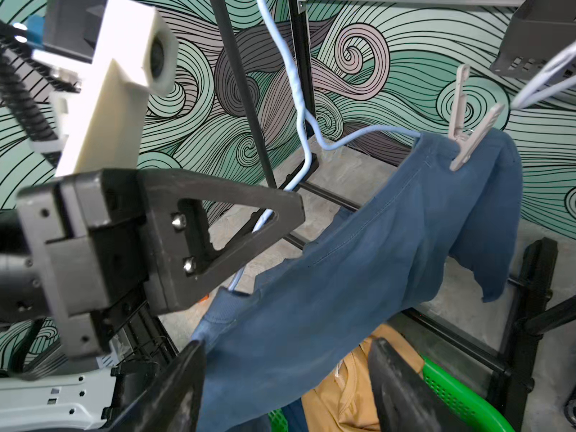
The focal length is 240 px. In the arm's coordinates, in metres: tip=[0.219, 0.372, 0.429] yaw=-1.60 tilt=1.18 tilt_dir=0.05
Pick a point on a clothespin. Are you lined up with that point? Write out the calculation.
Clothespin: pixel (466, 141)
Spot straight below the gripper: (326, 414)
Gap right in the picture ≈ 0.150 m
Gap up in the picture ≈ 0.158 m
Picture right, in the arm's axes = (cos(yaw), sin(yaw)) = (cos(-1.60), sin(-1.60)) = (-0.029, -1.000)
Picture up, in the arm's axes = (-sin(yaw), cos(yaw)) = (1.000, -0.029)
Move = gap right * picture right + gap up * picture up = 0.150 * (-0.029, -1.000) + 0.158 * (1.000, -0.029) = (0.154, -0.155) m
Target = tip + move = (0.219, 0.372) + (0.154, -0.155) = (0.373, 0.217) m
Distance to move = sqrt(0.154^2 + (-0.155)^2) = 0.218 m
Lined up (within 0.02 m)? 0.218 >= 0.02, so no
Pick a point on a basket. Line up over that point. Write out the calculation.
Basket: pixel (481, 416)
Spot straight below the gripper: (326, 414)
Gap right in the picture ≈ 0.201 m
Gap up in the picture ≈ -0.002 m
Picture right, in the arm's axes = (cos(yaw), sin(yaw)) = (cos(-1.60), sin(-1.60)) = (-0.029, -1.000)
Picture up, in the arm's axes = (-sin(yaw), cos(yaw)) = (1.000, -0.029)
Move = gap right * picture right + gap up * picture up = 0.201 * (-0.029, -1.000) + (-0.002) * (1.000, -0.029) = (-0.008, -0.201) m
Target = tip + move = (0.219, 0.372) + (-0.008, -0.201) = (0.211, 0.171) m
Distance to move = sqrt((-0.008)^2 + (-0.201)^2) = 0.201 m
Lined up to begin with (within 0.02 m)? 0.201 >= 0.02, so no
